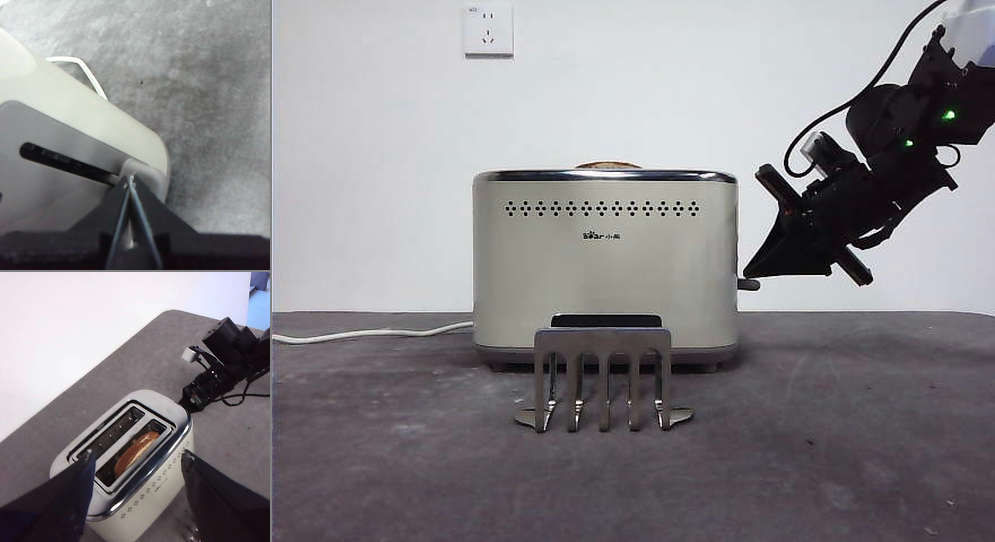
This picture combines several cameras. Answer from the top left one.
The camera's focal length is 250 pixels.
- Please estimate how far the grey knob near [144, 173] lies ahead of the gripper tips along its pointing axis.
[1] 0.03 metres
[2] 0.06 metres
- 1
